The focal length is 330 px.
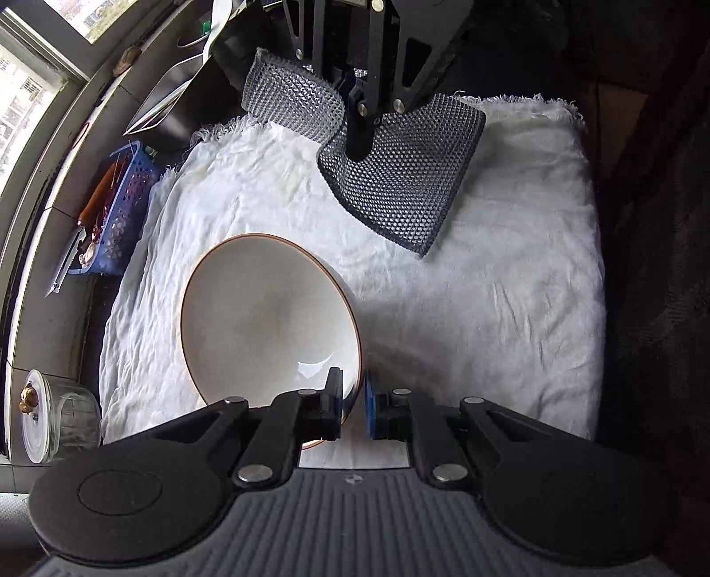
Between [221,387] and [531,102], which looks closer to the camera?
[221,387]

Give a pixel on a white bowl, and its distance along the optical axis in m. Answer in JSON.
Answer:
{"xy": [266, 319], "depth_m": 0.187}

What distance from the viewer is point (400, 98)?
135 millimetres

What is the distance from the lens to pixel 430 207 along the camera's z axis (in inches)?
7.57

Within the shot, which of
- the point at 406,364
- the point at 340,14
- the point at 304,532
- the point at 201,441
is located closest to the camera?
the point at 304,532

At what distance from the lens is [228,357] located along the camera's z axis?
179 mm

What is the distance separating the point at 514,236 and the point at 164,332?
11.39 inches

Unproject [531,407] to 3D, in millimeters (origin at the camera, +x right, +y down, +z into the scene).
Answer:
(103, 64, 165)

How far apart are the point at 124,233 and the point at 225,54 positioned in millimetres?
290

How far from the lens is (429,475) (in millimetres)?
58

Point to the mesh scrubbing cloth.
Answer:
(399, 177)

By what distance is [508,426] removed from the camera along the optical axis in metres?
0.08

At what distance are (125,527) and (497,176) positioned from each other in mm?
255

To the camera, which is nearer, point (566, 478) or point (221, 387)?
point (566, 478)

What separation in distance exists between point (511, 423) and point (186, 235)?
0.983 feet

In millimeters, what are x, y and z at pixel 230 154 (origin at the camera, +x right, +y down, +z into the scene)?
(-121, -141, 295)

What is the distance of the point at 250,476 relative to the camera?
0.188 ft

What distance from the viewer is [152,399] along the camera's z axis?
248 mm

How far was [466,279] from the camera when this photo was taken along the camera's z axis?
19.8cm

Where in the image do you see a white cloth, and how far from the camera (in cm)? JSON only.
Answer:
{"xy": [488, 310], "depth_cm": 18.8}
